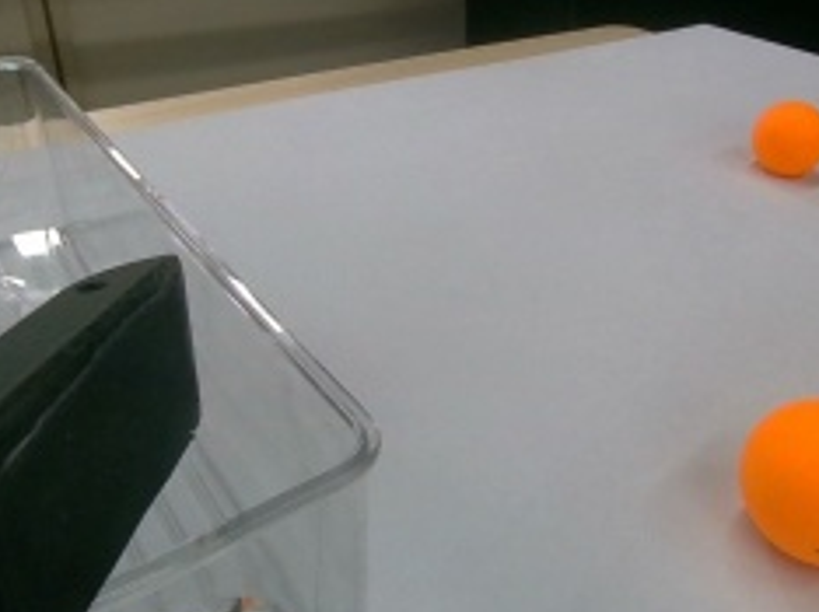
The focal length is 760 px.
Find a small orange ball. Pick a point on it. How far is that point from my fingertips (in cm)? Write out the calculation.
Where the fingertips would meet: pixel (544, 285), depth ≈ 11.4 cm
Small orange ball: pixel (792, 131), depth ≈ 39.5 cm
Forward = object depth - fingertip depth = 39.5 - 11.4 = 28.1 cm
Right of the fingertips ≈ 15.3 cm
Down from the fingertips ≈ -6.2 cm
Distance = √(forward² + right² + down²) = √(28.1² + 15.3² + (-6.2)²) = 32.6 cm
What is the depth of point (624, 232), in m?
0.345
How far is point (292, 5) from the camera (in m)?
1.655
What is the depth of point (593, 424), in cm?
23.3
